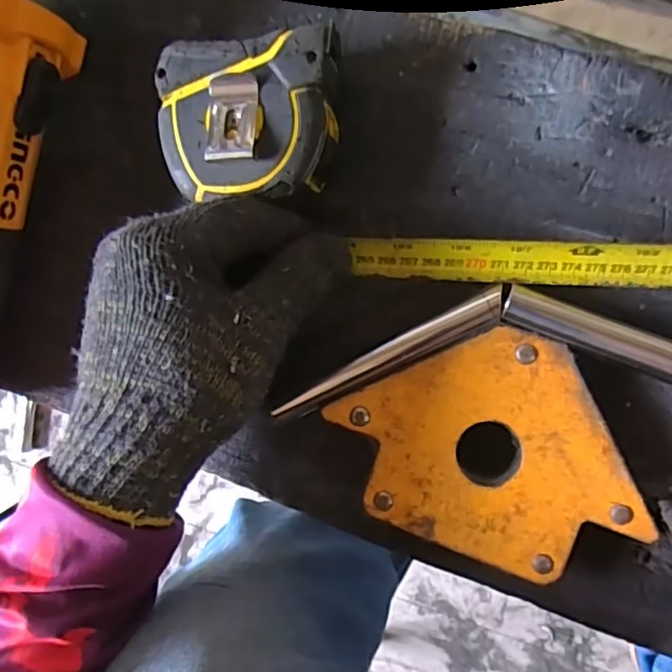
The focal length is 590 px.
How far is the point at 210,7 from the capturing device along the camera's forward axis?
0.982 feet

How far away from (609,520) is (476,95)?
19.9 centimetres

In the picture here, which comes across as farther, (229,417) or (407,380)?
(407,380)

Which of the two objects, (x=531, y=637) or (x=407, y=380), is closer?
(x=407, y=380)

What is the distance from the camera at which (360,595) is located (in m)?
0.366

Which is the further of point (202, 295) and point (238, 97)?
point (238, 97)

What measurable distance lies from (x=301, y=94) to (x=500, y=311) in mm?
128

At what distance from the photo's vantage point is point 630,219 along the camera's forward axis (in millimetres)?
266

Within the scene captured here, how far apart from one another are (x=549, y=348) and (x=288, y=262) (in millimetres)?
120

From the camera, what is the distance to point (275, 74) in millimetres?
255

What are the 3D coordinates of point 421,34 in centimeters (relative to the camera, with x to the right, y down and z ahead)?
(4.0, -14.3, 28.1)

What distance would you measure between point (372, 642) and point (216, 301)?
0.261 m

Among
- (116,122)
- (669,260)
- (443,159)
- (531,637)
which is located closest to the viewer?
(669,260)

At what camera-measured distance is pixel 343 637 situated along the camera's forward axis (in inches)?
12.40

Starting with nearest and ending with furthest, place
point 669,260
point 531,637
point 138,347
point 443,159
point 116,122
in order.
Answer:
point 138,347, point 669,260, point 443,159, point 116,122, point 531,637

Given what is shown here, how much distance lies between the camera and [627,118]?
0.265m

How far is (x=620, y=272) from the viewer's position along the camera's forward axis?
255 millimetres

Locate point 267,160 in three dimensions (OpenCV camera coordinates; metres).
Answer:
(-0.030, -0.076, 0.258)

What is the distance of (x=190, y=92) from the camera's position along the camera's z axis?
26.3cm

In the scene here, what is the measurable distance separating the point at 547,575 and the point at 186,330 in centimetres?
18.7

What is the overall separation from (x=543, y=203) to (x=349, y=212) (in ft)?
0.298

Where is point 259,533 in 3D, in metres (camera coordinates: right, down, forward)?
(-0.043, 0.110, 0.330)

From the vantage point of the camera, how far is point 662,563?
0.270 m
